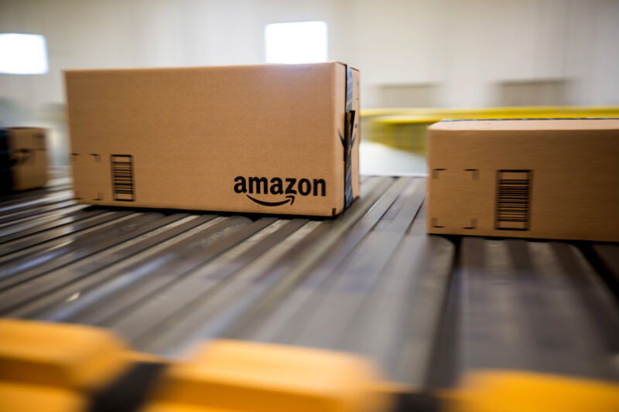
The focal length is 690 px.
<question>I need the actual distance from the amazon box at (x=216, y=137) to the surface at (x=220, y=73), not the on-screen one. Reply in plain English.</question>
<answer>My estimate is 9.0 cm.</answer>
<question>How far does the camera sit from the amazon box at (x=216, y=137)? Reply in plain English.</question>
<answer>I'd say 98.2 cm.</answer>
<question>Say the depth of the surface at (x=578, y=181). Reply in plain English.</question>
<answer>Roughly 82.9 cm from the viewpoint.</answer>
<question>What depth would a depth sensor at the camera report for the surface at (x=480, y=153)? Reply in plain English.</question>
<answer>Roughly 85.0 cm from the viewpoint.</answer>
